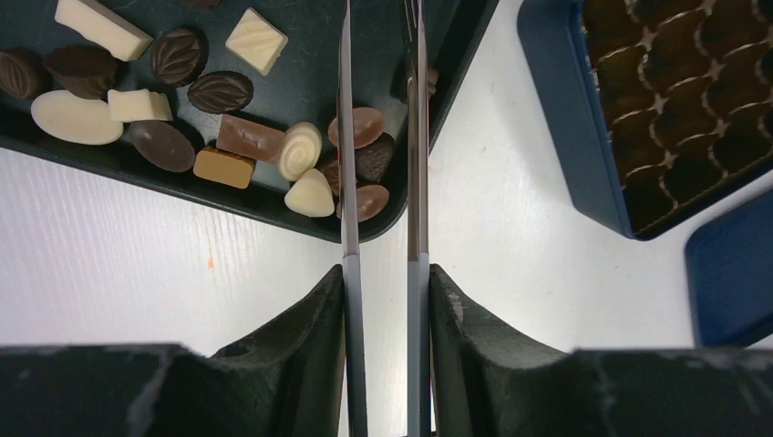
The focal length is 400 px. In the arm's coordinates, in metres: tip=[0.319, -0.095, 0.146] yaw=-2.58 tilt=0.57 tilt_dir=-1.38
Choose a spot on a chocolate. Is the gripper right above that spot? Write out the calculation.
Chocolate: at (81, 66)
Spot straight below the gripper: (345, 182)
Offset right in the picture ≈ -0.132 m
Offset up in the picture ≈ 0.075 m
Picture right, in the arm's axes = (cos(yaw), sin(yaw)) = (cos(-2.58), sin(-2.58)) = (-0.846, -0.533)
Picture up, in the arm's axes = (-sin(yaw), cos(yaw)) = (0.533, -0.846)
Move = offset right × picture right + offset up × picture up = -0.132 × (-0.846, -0.533) + 0.075 × (0.533, -0.846) = (0.152, 0.007) m
Target = tip + move = (0.319, -0.095) + (0.152, 0.007) = (0.471, -0.088) m
Length of the move = √(0.152² + 0.007²) = 0.152 m
Lined up (within 0.02 m)? 0.152 ≥ 0.02, so no
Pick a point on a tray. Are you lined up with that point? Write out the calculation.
Tray: at (296, 91)
Spot straight below the gripper: (345, 182)
Offset right in the picture ≈ -0.027 m
Offset up in the picture ≈ 0.060 m
Picture right, in the arm's axes = (cos(yaw), sin(yaw)) = (cos(-2.58), sin(-2.58)) = (-0.846, -0.533)
Picture up, in the arm's axes = (-sin(yaw), cos(yaw)) = (0.533, -0.846)
Move = offset right × picture right + offset up × picture up = -0.027 × (-0.846, -0.533) + 0.060 × (0.533, -0.846) = (0.055, -0.036) m
Target = tip + move = (0.319, -0.095) + (0.055, -0.036) = (0.374, -0.131) m
Length of the move = √(0.055² + (-0.036)²) = 0.066 m
Lined up (within 0.02 m)? 0.066 ≥ 0.02, so no
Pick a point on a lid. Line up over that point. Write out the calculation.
Lid: at (728, 250)
Spot straight below the gripper: (345, 182)
Offset right in the picture ≈ 0.375 m
Offset up in the picture ≈ -0.095 m
Picture right, in the arm's axes = (cos(yaw), sin(yaw)) = (cos(-2.58), sin(-2.58)) = (-0.846, -0.533)
Picture up, in the arm's axes = (-sin(yaw), cos(yaw)) = (0.533, -0.846)
Move = offset right × picture right + offset up × picture up = 0.375 × (-0.846, -0.533) + (-0.095) × (0.533, -0.846) = (-0.368, -0.120) m
Target = tip + move = (0.319, -0.095) + (-0.368, -0.120) = (-0.049, -0.215) m
Length of the move = √((-0.368)² + (-0.120)²) = 0.387 m
Lined up already (within 0.02 m)? 0.387 ≥ 0.02, so no
